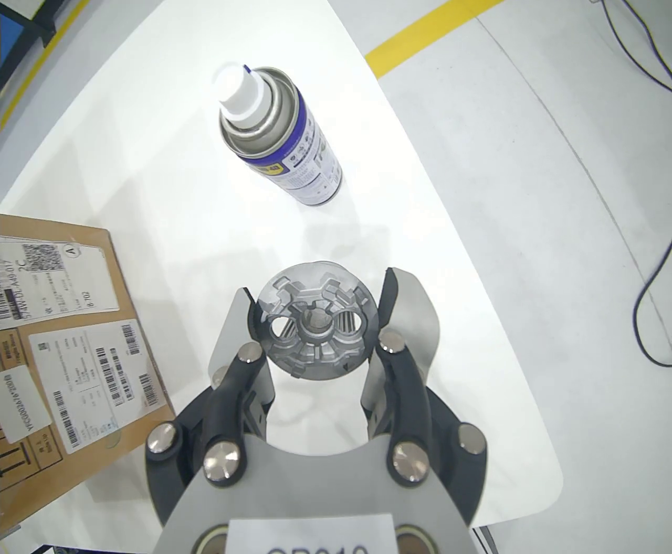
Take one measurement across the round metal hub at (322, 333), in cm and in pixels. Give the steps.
Actual size ~ 4.8 cm
Endpoints: (294, 266), (340, 376)
Size in the image = sqrt((340 - 294)**2 + (376 - 266)**2) = 119 px
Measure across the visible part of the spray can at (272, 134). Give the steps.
Actual size ~ 4.3 cm
Endpoints: (236, 154), (311, 113)
Size in the image = sqrt((311 - 236)**2 + (154 - 113)**2) = 85 px
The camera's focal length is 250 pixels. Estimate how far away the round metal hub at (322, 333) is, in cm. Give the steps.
Distance from the camera = focal length * actual size / size in the image = 250 * 4.8 / 119 = 10.1 cm
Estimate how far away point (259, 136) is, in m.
0.11
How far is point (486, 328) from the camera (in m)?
0.18
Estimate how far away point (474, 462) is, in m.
0.06
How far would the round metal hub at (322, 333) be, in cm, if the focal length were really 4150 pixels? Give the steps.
Distance from the camera = focal length * actual size / size in the image = 4150 * 4.8 / 119 = 167.4 cm
